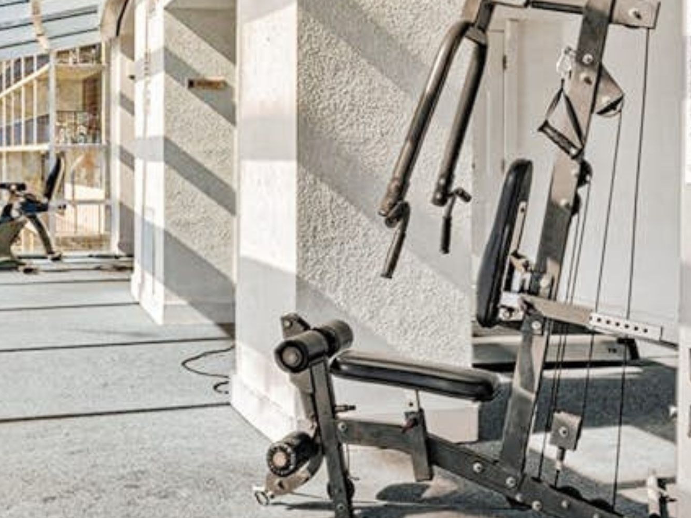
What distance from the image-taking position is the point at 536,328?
377 centimetres

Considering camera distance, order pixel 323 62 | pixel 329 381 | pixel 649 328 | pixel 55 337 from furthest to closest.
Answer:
pixel 55 337
pixel 323 62
pixel 329 381
pixel 649 328

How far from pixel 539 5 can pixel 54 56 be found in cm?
1138

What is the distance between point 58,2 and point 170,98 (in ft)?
7.84

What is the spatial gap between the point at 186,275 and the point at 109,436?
3.53 metres

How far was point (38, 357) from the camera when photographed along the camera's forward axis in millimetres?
6915

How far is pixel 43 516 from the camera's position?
3.90 meters

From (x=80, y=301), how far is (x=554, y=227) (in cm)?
668

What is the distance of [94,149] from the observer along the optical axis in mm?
14678

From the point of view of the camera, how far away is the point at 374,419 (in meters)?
4.81

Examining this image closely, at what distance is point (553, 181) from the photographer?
12.2 feet

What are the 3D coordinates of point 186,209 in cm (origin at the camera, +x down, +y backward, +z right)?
(-38, -860, -124)

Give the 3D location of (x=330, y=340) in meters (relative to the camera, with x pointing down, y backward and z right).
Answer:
(0.28, -3.95, -0.06)

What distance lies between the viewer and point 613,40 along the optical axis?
27.2 feet

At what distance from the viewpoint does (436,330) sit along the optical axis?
498 centimetres

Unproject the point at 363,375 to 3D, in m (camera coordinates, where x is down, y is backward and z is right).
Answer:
(0.40, -3.91, 0.06)

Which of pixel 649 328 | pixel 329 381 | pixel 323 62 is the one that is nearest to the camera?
pixel 649 328

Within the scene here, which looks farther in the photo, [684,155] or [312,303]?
[312,303]

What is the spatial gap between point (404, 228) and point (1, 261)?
29.9 feet

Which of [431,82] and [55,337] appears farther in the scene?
[55,337]

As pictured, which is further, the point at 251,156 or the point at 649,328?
the point at 251,156

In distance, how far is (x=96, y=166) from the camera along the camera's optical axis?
14.8m

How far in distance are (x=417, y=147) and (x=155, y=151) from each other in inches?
225
